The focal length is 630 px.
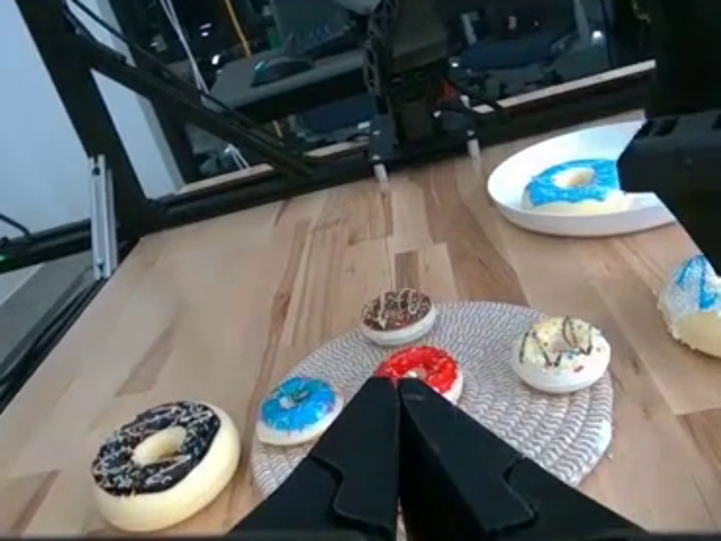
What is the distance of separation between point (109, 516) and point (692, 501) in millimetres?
266

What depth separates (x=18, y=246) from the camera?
2.686 feet

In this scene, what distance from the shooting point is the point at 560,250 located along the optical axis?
46.2cm

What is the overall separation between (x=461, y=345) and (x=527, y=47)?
8.177 feet

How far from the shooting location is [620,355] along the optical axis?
0.341m

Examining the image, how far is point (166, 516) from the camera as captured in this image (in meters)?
0.305

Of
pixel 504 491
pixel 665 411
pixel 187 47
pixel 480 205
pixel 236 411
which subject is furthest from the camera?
pixel 187 47

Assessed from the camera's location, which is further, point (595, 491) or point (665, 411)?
point (665, 411)

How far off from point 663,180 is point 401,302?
18.7cm

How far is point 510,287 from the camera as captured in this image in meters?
0.438

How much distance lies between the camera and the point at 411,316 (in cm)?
39.4

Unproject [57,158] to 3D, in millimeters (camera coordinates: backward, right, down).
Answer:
(-3130, -1519, -559)

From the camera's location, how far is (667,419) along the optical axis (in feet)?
0.944

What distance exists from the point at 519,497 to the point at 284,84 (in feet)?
3.595

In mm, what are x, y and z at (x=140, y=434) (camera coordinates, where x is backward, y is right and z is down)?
(-348, -123, 92)

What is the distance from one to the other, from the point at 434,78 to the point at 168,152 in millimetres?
2651

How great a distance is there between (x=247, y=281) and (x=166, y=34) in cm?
330.8

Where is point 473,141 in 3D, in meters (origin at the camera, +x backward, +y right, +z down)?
(-0.708, 0.124, -0.142)

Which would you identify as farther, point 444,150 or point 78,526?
point 444,150

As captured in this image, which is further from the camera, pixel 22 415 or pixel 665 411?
pixel 22 415

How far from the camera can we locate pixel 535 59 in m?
2.627

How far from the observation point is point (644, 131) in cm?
26.8

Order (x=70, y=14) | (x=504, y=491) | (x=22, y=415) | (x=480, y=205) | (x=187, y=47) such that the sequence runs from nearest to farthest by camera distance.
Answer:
(x=504, y=491) < (x=22, y=415) < (x=480, y=205) < (x=70, y=14) < (x=187, y=47)
